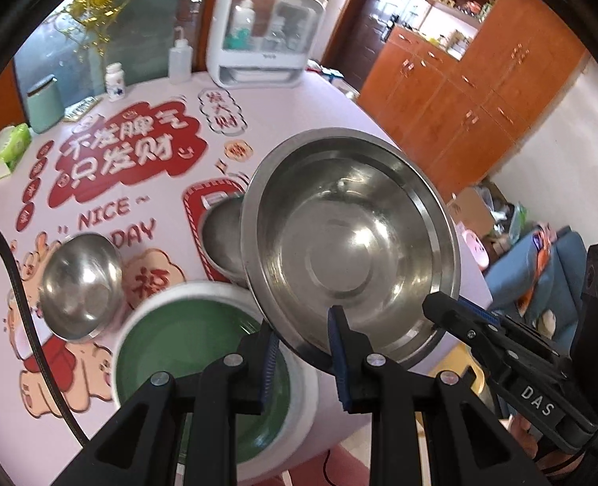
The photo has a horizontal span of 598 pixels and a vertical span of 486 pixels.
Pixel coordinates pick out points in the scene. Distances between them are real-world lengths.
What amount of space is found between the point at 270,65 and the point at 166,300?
22.21 inches

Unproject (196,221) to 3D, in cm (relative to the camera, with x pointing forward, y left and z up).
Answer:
(31.4, 14.1, 3.1)

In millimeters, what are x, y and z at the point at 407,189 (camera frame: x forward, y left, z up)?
(169, -83, 41)

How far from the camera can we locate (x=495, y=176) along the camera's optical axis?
4.776 feet

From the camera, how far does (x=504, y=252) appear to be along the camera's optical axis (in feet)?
3.949

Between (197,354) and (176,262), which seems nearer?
(197,354)

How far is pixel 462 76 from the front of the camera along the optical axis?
3.663ft

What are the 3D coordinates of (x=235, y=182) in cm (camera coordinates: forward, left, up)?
(36.5, 10.0, 9.6)

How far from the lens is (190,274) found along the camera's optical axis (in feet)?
0.905

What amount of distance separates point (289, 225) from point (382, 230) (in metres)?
0.076

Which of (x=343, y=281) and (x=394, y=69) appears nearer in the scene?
(x=343, y=281)

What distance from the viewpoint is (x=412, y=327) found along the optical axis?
0.144m

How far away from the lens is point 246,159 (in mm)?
397

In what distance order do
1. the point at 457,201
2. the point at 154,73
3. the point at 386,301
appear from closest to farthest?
the point at 386,301
the point at 154,73
the point at 457,201

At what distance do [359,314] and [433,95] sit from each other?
1964 mm

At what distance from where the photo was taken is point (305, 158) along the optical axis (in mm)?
145

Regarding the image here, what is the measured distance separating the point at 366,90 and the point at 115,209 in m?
2.315

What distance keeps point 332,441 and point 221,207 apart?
1.016 feet

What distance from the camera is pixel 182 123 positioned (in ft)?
1.340

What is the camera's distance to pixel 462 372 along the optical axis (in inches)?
24.33

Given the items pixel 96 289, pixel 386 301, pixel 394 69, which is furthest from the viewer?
pixel 394 69

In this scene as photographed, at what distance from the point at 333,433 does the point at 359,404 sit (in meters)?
0.237

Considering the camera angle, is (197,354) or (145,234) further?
(145,234)
